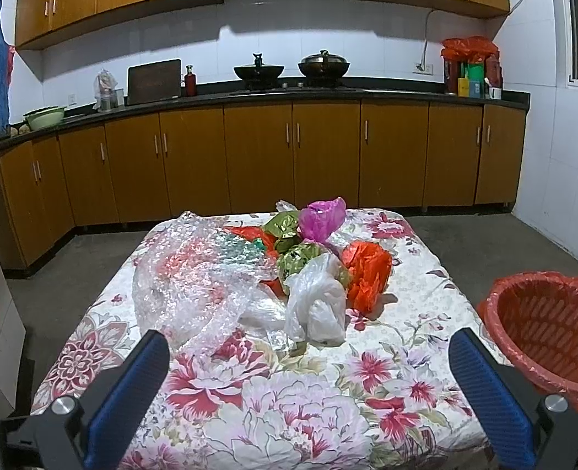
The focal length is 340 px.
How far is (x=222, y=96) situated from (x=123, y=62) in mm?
1080

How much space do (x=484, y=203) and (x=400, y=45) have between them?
127.7 cm

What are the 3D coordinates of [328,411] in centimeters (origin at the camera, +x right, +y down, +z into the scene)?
(3.5, 16.5, 28.5)

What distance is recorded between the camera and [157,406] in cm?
29.2

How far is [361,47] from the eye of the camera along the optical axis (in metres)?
2.098

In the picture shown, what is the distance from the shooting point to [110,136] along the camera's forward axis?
1.772 m

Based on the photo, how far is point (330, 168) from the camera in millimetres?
1901

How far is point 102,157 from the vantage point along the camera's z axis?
1816 millimetres

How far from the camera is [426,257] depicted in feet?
1.780

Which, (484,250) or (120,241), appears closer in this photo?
(484,250)

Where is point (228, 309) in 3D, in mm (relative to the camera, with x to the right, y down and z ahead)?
(-75, 90, 404)

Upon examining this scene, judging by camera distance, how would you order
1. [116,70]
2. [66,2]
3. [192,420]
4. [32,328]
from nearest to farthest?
[192,420] → [32,328] → [66,2] → [116,70]

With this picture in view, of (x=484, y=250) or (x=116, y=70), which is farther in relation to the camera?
(x=116, y=70)

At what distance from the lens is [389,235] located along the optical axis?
635mm

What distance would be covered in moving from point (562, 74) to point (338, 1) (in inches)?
62.19

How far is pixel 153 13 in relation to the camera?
1.897 meters

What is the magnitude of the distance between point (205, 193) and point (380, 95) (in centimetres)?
114.8

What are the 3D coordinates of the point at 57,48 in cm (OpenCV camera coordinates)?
(-191.3, -150.7, 196.1)

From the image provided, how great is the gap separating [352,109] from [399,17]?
3.331 ft

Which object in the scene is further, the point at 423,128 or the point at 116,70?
the point at 116,70

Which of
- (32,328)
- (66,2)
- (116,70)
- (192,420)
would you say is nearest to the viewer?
(192,420)

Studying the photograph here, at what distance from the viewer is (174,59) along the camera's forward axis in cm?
207.7

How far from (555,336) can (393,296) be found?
13.53 inches
